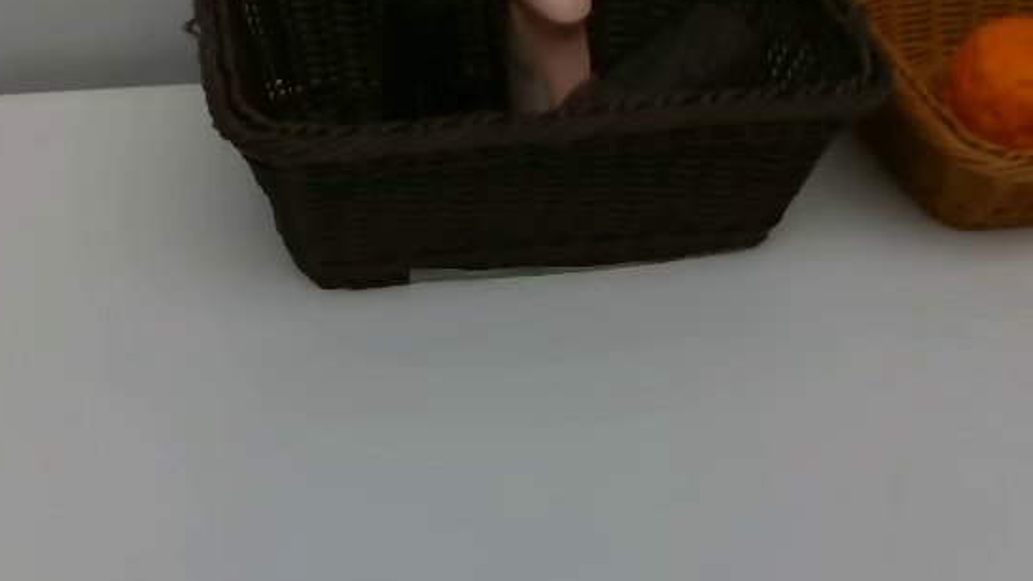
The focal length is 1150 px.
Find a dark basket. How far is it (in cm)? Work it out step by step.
Location: (695, 173)
Endpoints: (226, 138), (831, 138)
Apparent size = 831 - 226 = 605 px
Actual size: about 26.1 cm
Depth = focal length * actual size / apparent size = 1150 * 26.1 / 605 = 49.6 cm
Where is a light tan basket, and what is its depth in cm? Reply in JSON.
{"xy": [971, 182], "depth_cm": 55.1}
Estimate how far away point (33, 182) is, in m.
0.592
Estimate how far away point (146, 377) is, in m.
0.508
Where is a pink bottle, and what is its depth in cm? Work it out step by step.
Location: (547, 44)
Endpoints: (509, 50), (587, 50)
Apparent size = 587 - 509 = 78 px
Actual size: about 3.8 cm
Depth = focal length * actual size / apparent size = 1150 * 3.8 / 78 = 56.0 cm
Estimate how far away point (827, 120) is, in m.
0.495
